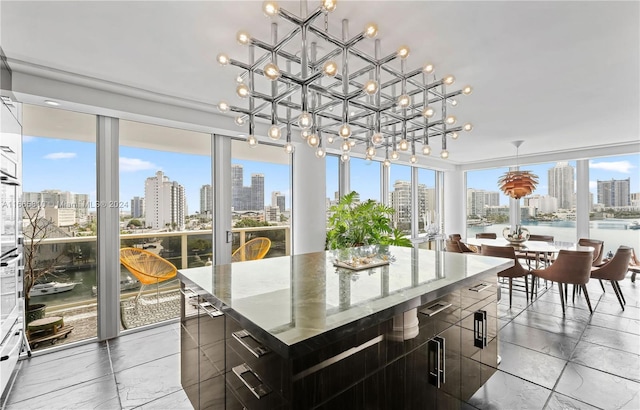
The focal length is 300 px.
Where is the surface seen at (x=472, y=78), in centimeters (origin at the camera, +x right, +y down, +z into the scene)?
(140, -116, 275)

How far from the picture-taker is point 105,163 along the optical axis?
10.2 feet

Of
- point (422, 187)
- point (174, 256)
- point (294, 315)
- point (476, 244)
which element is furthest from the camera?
point (422, 187)

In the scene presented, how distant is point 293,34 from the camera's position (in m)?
1.60

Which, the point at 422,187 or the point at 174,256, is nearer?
the point at 174,256

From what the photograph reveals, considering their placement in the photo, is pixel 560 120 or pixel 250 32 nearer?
pixel 250 32

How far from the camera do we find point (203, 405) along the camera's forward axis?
1.68m

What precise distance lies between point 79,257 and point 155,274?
2.42ft

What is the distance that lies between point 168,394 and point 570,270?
4.54 m

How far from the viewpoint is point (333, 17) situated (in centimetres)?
186

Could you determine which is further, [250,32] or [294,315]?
[250,32]

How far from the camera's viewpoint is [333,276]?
1885 millimetres

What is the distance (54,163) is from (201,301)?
248cm

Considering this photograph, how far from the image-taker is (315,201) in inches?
178

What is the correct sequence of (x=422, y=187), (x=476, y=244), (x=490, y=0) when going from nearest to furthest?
(x=490, y=0) < (x=476, y=244) < (x=422, y=187)

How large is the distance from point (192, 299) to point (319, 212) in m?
2.90

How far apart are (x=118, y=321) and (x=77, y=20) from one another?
2.76 meters

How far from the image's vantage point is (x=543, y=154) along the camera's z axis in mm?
6398

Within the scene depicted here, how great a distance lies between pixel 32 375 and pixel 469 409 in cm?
340

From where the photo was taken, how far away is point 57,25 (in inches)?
75.4

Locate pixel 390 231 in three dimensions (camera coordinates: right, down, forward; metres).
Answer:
(1.08, 0.41, 4.61)

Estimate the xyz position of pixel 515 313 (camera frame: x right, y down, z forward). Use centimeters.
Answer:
(248, 138, 380)

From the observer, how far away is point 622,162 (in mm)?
5781
